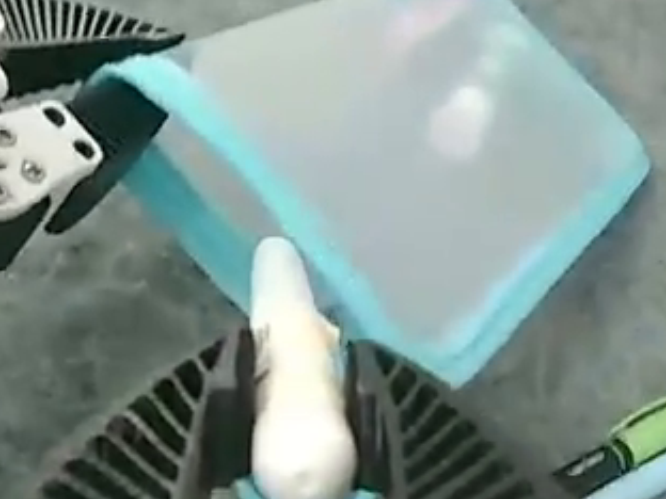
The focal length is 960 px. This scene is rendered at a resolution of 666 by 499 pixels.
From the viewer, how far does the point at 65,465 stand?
0.102 m

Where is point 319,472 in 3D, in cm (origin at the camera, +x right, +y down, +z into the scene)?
(-0.2, 2.7, 11.9)

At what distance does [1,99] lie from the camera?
0.680 ft

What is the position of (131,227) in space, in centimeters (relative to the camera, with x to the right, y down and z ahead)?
(-7.3, -0.8, 35.1)

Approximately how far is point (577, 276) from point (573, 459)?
72 mm

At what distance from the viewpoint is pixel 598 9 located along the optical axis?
434 millimetres

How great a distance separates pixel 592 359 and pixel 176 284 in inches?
6.09

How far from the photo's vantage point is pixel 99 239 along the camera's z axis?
348 mm

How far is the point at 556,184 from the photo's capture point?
1.157ft

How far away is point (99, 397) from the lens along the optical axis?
32.4 centimetres

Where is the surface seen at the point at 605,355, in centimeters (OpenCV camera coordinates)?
(10.1, 3.9, 35.7)

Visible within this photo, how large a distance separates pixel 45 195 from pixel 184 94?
0.180ft

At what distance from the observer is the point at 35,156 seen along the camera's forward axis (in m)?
0.209

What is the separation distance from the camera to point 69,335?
13.05 inches

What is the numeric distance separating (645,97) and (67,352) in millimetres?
263

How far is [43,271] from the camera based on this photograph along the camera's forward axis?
0.339 meters
